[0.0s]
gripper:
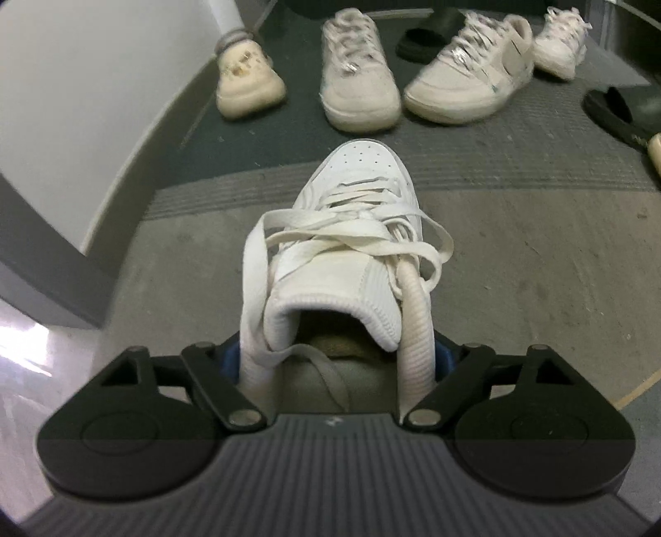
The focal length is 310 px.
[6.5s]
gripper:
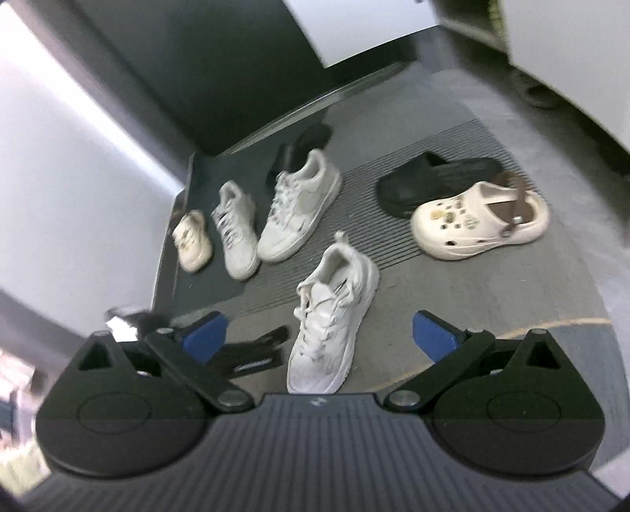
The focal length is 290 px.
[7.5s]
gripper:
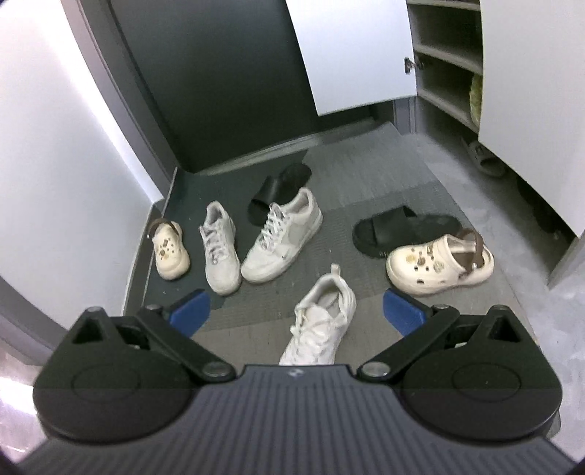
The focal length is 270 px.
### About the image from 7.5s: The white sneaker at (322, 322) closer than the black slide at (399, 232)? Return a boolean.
True

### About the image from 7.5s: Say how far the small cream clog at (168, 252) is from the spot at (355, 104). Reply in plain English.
The estimated distance from the spot at (355, 104) to the small cream clog at (168, 252) is 779 millimeters.

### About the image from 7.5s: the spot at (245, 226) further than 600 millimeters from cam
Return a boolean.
True

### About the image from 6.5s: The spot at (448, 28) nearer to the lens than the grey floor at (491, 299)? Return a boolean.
False

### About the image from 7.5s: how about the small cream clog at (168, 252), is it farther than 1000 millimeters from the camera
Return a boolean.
False

